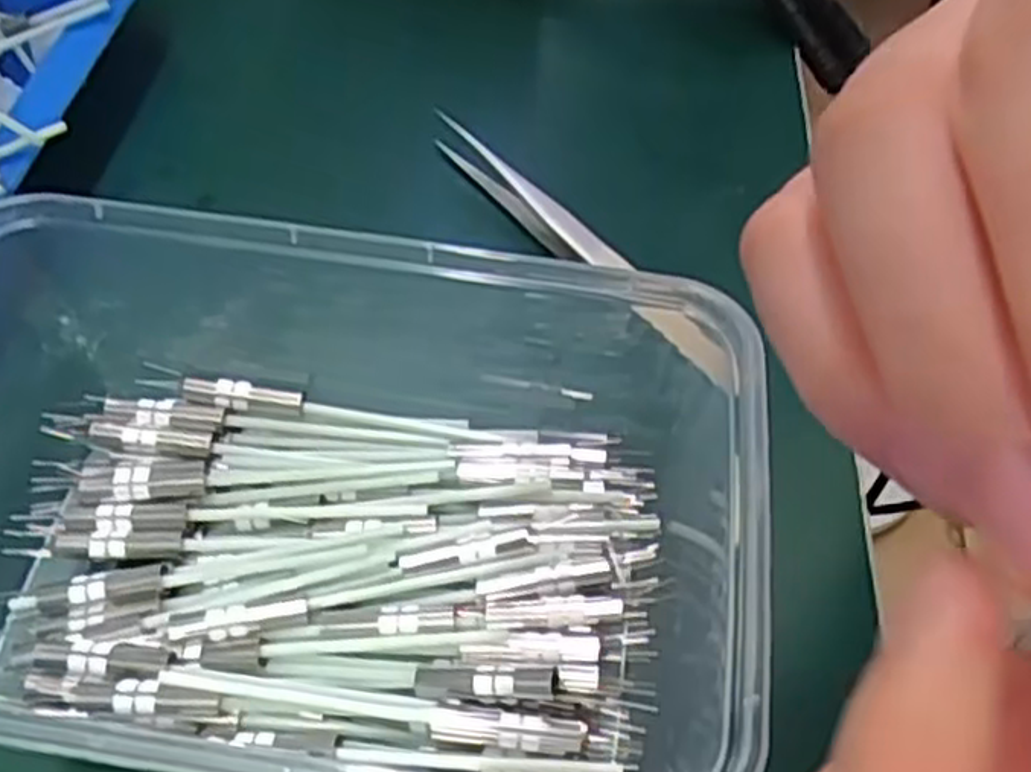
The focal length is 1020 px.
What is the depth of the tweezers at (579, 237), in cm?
30.3
